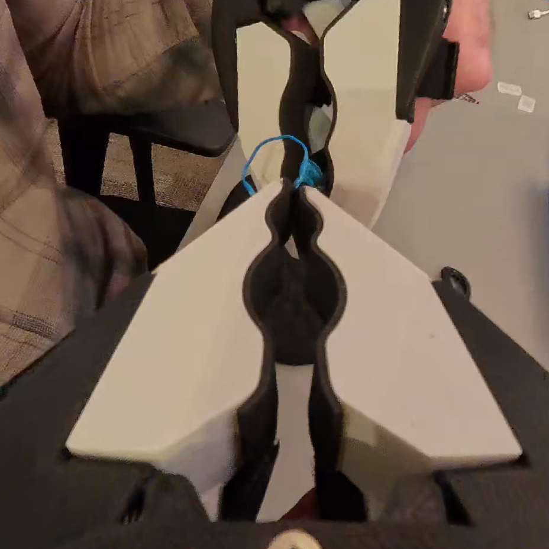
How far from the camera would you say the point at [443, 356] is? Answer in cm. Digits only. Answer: 7.9
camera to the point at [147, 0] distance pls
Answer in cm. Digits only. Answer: 31.0
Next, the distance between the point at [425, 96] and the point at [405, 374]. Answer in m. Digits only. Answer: 0.132
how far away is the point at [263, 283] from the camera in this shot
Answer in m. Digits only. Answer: 0.102
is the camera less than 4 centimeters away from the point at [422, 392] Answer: Nope
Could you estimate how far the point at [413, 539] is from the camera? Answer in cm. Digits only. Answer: 5.4
